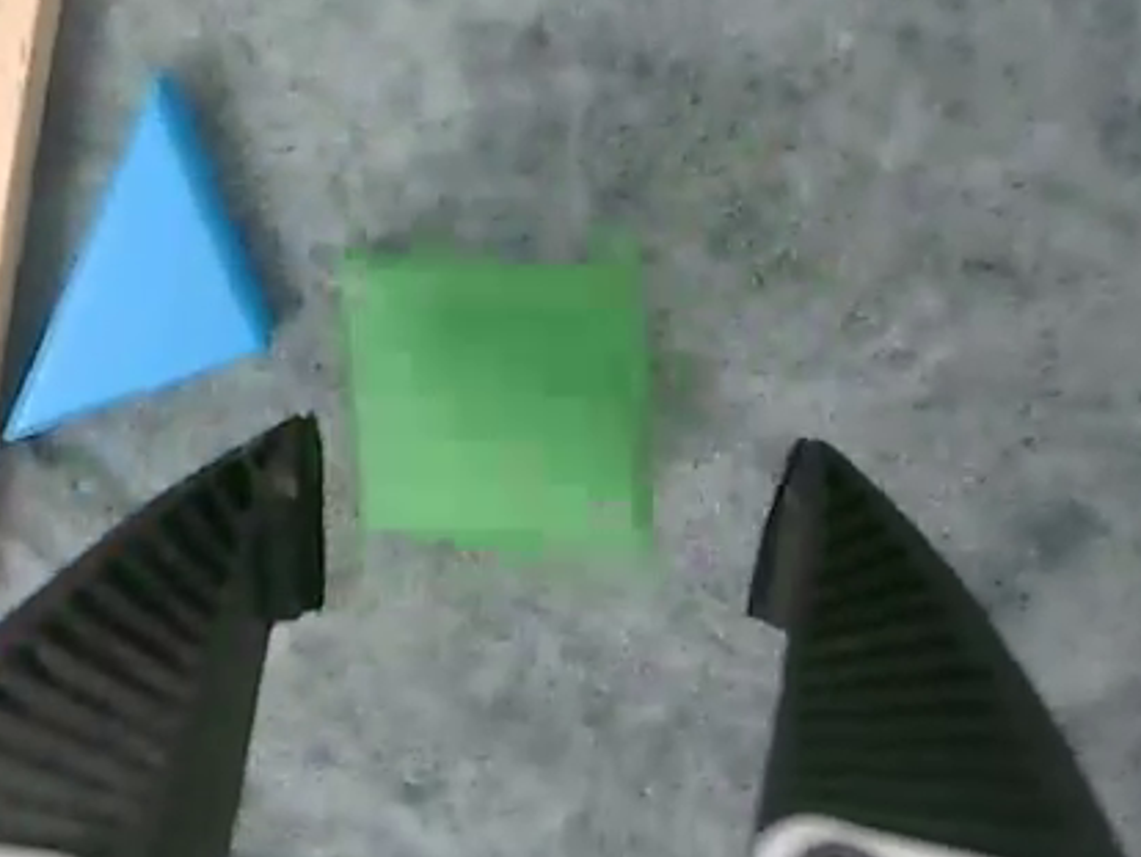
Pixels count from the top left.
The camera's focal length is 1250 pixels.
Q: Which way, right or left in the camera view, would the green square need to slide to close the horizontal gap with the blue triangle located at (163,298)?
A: left
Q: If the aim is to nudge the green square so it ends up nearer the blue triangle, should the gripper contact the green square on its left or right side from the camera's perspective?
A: right
